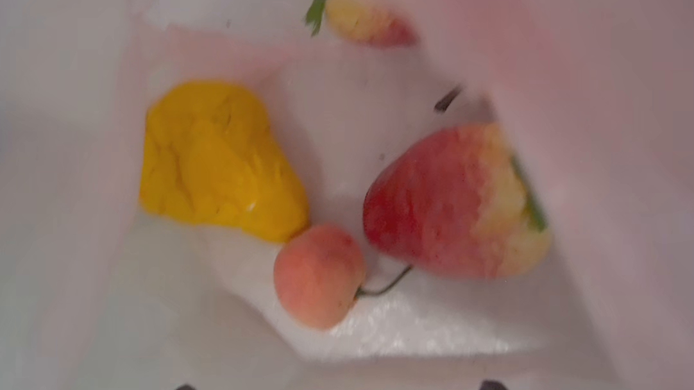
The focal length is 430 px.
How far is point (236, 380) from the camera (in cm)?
19.9
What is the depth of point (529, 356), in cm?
16.0
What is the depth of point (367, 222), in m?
0.171
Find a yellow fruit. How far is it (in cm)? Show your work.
Position in the image: (216, 169)
Edge pixels: (215, 224), (245, 88)
Size in pixels = √((245 - 215)² + (224 - 88)²) = 139 px
True size ≈ 5.7 cm
Distance from the camera = focal length · true size / size in pixels = 430 · 5.7 / 139 = 17.6 cm
